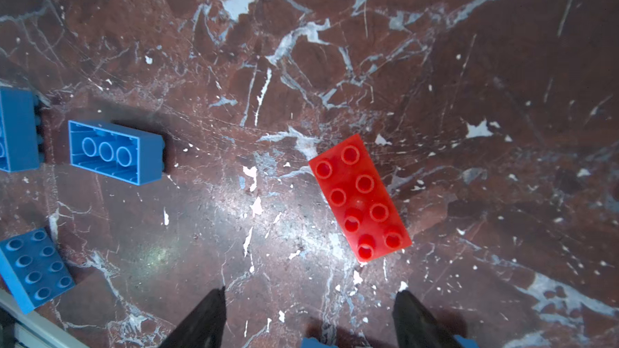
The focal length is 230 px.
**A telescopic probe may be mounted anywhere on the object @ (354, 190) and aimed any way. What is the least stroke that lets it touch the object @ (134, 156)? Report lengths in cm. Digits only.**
11.3

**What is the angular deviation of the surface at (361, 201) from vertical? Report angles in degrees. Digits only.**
85

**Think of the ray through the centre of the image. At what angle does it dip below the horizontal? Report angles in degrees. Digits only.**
71

